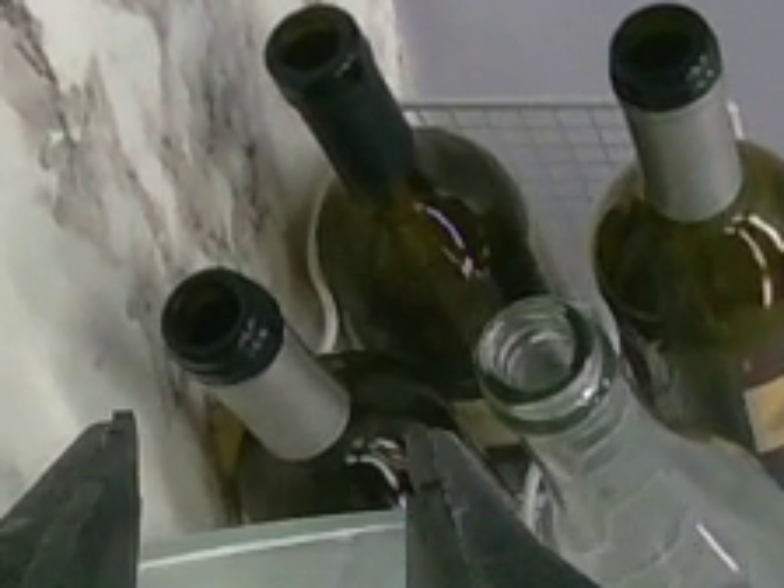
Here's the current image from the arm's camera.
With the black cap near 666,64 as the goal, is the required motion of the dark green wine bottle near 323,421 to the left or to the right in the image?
Right.

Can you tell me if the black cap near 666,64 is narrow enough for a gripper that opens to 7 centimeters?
Yep.

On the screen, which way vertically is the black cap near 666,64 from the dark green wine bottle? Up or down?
Up.

